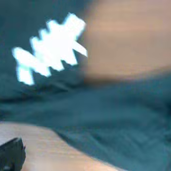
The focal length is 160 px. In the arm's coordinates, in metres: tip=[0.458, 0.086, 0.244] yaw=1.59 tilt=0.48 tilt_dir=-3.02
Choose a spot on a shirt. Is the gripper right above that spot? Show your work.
Shirt: at (114, 123)
Spot straight below the gripper: (105, 109)
Error right in the picture ≈ 0.019 m
Error up in the picture ≈ -0.029 m
Picture right, in the arm's axes = (cos(yaw), sin(yaw)) = (cos(1.59), sin(1.59)) = (-0.019, 1.000)
Picture up, in the arm's axes = (-sin(yaw), cos(yaw)) = (-1.000, -0.019)
Move = error right × picture right + error up × picture up = 0.019 × (-0.019, 1.000) + (-0.029) × (-1.000, -0.019) = (0.029, 0.020) m
New position = tip + move = (0.458, 0.086) + (0.029, 0.020) = (0.487, 0.106) m
Distance to move = √(0.029² + 0.020²) = 0.035 m
Lined up (within 0.02 m)? 0.035 ≥ 0.02, so no
